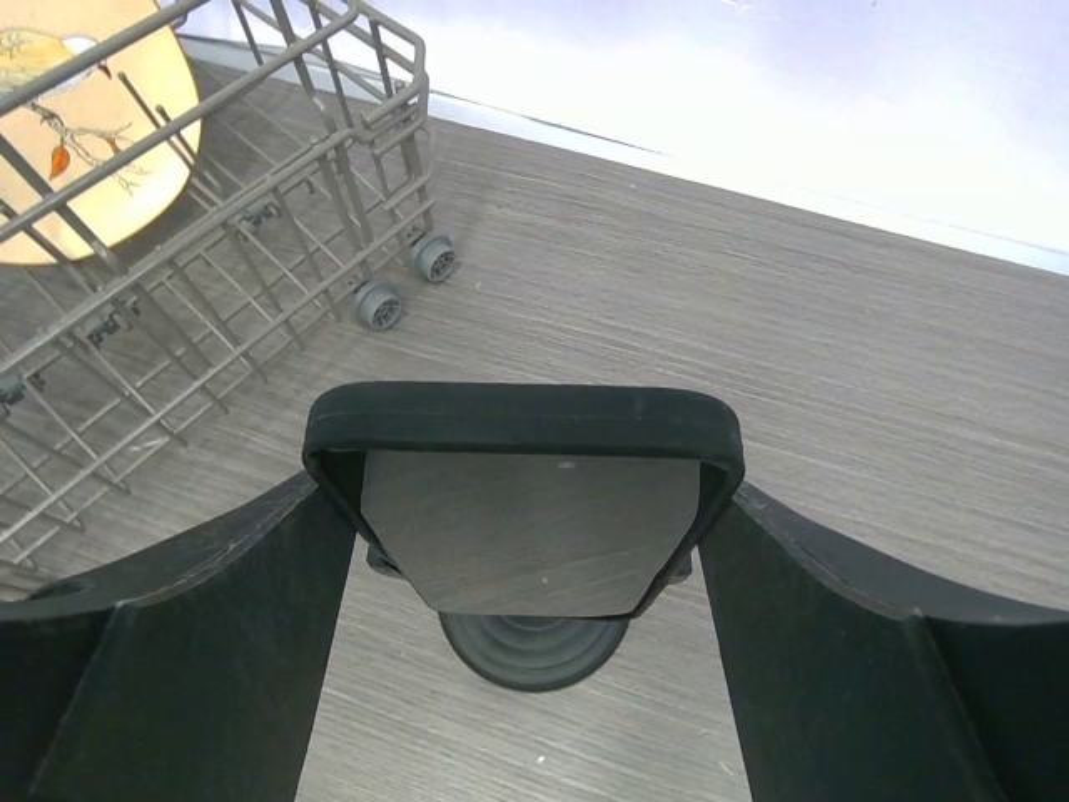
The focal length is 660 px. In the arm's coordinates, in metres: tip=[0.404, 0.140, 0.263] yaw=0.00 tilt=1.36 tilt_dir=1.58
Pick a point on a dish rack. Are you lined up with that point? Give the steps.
Dish rack: at (102, 393)
Where the gripper would land if lowered vertically: (524, 479)
Offset right in the image ≈ -0.288 m
Offset up in the image ≈ 0.148 m
Image right, in the arm's axes = (cos(yaw), sin(yaw)) = (cos(0.00), sin(0.00)) = (1.000, 0.000)
Image up, in the arm's axes = (-sin(yaw), cos(yaw)) = (0.000, 1.000)
Move = offset right × image right + offset up × image up = -0.288 × (1.000, 0.000) + 0.148 × (0.000, 1.000) = (-0.288, 0.148) m
Goal = tip + move = (0.404, 0.140) + (-0.288, 0.148) = (0.116, 0.288) m
Length of the move = √((-0.288)² + 0.148²) = 0.324 m
Lined up (within 0.02 m)? 0.324 ≥ 0.02, so no
